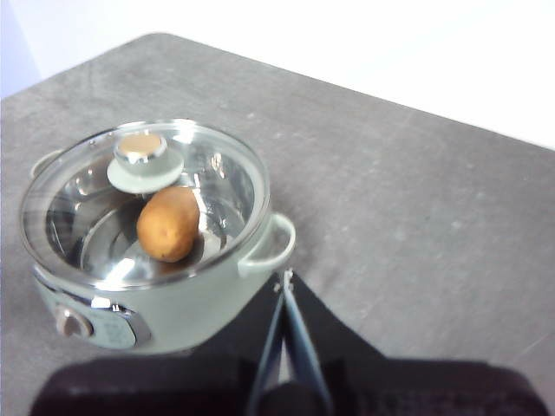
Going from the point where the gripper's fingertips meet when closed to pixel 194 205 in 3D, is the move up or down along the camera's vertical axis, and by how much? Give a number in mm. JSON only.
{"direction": "up", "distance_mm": 27}

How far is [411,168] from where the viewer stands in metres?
0.65

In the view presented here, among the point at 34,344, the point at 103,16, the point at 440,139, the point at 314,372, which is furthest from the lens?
the point at 103,16

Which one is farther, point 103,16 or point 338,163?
point 103,16

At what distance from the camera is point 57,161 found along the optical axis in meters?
0.42

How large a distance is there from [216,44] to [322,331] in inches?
38.72

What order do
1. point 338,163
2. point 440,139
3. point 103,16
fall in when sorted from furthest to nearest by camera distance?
1. point 103,16
2. point 440,139
3. point 338,163

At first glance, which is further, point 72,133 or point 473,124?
point 473,124

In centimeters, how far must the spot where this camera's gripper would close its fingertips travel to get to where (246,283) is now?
25.9

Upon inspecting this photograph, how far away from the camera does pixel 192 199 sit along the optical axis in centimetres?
44.4

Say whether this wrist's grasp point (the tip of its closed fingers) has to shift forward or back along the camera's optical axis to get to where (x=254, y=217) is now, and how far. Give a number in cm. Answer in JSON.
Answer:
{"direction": "forward", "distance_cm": 24.6}

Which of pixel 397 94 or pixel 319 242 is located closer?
pixel 319 242

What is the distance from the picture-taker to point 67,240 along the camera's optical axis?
0.41 m

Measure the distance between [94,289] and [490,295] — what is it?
1.432ft

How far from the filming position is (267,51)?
0.89 metres

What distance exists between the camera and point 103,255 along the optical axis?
1.491 ft

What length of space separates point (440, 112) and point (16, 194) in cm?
74.0

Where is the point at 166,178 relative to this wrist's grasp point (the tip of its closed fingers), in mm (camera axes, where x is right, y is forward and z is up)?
(-109, 231, 52)

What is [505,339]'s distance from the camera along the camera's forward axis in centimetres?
43.7

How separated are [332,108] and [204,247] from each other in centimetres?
43.6

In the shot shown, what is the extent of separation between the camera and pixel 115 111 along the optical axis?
0.75m

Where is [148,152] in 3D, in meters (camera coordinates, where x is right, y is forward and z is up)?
(-0.122, 0.354, 0.049)

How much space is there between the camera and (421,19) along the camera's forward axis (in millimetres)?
678

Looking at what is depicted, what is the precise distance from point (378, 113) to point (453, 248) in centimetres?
33.9

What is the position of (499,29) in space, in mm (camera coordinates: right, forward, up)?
(343, 627, 284)

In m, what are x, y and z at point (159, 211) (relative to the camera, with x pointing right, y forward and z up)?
(-0.134, 0.419, -0.004)

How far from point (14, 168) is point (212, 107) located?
34.9 centimetres
